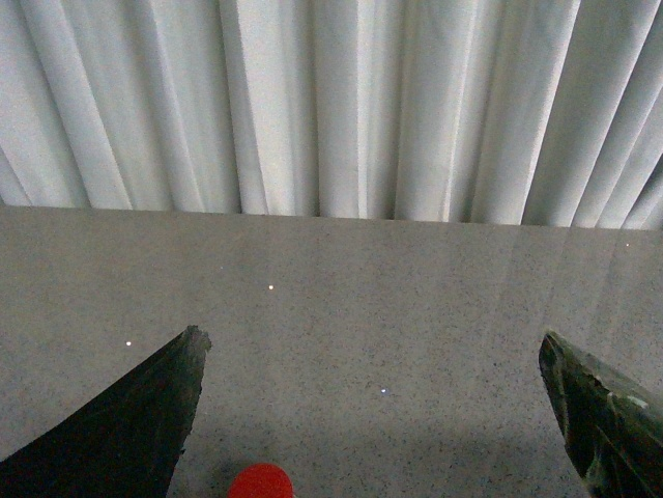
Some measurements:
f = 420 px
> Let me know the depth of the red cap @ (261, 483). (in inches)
9 inches.
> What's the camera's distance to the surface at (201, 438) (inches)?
13 inches.
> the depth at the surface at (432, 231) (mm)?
671 millimetres.
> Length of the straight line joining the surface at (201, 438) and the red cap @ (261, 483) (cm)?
12 centimetres.
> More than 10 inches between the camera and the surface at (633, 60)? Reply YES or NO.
YES.
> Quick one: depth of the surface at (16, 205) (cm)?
74 centimetres.
